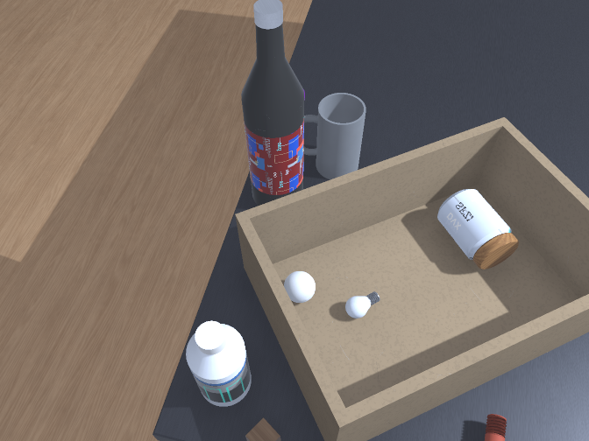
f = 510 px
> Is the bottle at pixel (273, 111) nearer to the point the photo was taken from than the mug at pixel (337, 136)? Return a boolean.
True
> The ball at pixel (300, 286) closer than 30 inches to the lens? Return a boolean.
True
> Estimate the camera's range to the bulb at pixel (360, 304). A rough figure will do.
25 inches
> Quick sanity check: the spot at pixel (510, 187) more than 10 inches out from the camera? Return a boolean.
True
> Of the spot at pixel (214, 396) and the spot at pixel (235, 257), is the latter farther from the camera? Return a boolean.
True
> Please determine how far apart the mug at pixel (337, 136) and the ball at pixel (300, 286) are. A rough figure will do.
9 inches
